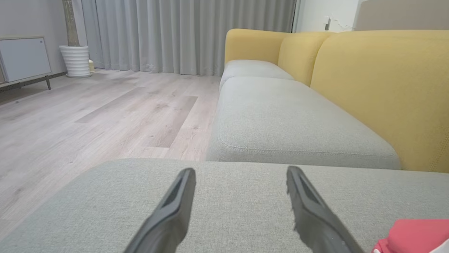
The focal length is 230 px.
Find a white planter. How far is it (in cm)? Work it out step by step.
Location: (76, 55)
Edge pixels: (65, 62), (88, 59)
Size in the image = sqrt((88 - 65)**2 + (62 - 59)**2) = 23 px
True size ~ 27.5 cm
Depth = focal length * true size / size in the image = 230 * 27.5 / 23 = 275.0 cm
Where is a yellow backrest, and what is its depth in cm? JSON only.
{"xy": [440, 88], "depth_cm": 59.6}
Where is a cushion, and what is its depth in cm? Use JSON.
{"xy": [280, 126], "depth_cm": 70.8}
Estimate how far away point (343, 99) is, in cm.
110.4
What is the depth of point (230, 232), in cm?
28.8
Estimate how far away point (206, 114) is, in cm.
192.4
